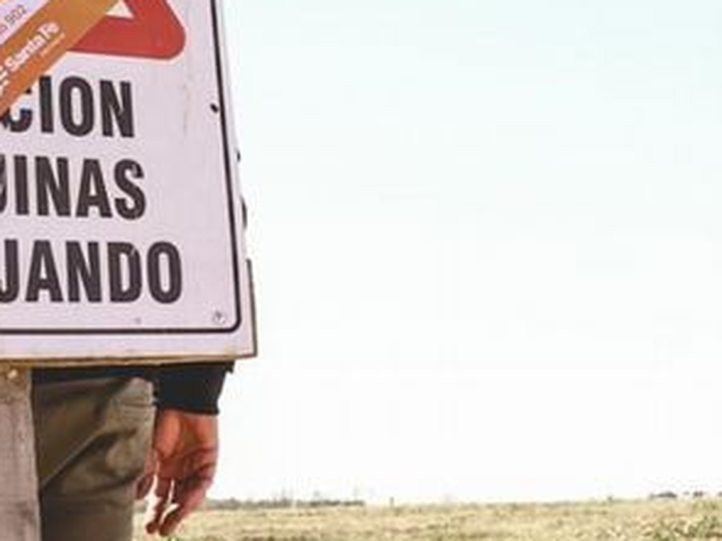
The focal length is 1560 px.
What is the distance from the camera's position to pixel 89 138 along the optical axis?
197cm

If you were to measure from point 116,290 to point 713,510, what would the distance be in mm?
20492

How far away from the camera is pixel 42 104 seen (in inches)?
76.5

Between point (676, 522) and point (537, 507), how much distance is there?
10.8 m

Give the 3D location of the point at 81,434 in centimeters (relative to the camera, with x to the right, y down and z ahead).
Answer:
(-40, 23, 227)

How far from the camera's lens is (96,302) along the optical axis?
1.91m

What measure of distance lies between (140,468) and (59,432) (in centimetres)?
18

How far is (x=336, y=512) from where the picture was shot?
1297 inches

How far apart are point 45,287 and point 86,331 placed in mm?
72

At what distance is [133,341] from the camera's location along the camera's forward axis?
1914mm

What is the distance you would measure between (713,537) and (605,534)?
87.4 inches

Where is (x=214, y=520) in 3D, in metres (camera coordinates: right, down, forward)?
(-2.57, 4.38, 28.18)

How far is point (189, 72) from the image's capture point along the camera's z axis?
2.05 meters

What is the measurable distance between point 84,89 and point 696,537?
558 inches

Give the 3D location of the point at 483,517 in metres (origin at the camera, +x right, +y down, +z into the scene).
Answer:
(1.94, 3.87, 24.90)

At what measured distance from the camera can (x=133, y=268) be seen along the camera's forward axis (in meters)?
1.95

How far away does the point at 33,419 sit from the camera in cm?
203

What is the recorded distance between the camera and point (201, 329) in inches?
77.5
